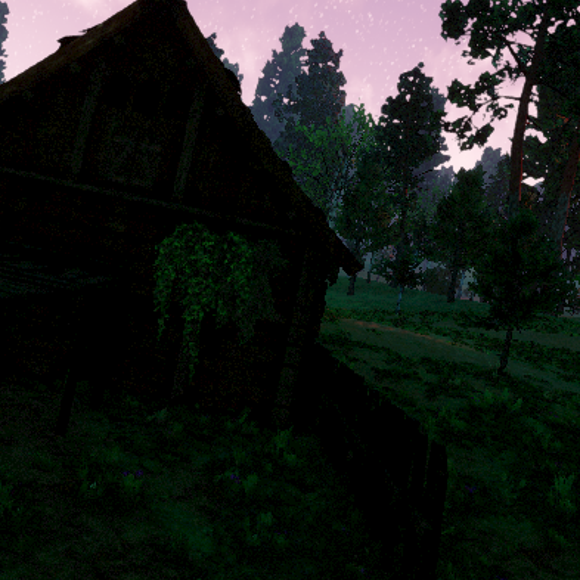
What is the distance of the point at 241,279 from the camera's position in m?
8.86

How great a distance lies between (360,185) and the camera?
4746 centimetres

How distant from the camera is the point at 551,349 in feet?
91.8

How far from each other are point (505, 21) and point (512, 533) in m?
37.9

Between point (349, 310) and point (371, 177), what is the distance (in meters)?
15.6

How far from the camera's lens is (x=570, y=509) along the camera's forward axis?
6.20 m

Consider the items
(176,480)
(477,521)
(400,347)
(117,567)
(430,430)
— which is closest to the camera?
(117,567)

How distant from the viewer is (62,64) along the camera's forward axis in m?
8.09

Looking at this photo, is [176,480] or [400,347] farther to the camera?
[400,347]

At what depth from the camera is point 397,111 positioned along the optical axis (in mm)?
50578

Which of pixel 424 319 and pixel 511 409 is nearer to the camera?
pixel 511 409

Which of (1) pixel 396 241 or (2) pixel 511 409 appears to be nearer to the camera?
(2) pixel 511 409

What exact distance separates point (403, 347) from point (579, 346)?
1498 centimetres

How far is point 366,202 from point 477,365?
29494 millimetres

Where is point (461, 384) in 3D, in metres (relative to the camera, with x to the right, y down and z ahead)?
(4.57, 2.45, 13.59)

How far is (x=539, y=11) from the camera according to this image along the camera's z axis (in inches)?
1416

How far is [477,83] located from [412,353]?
979 inches

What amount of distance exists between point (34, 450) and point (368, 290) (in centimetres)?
4829

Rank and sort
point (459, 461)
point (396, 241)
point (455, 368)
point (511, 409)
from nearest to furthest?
point (459, 461) < point (511, 409) < point (455, 368) < point (396, 241)

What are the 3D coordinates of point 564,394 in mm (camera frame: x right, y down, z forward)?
(9054, 3343, 17105)

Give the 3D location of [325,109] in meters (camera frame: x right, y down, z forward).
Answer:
(5.91, -30.53, 77.36)

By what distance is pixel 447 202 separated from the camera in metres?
39.6

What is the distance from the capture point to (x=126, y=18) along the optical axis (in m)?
8.18
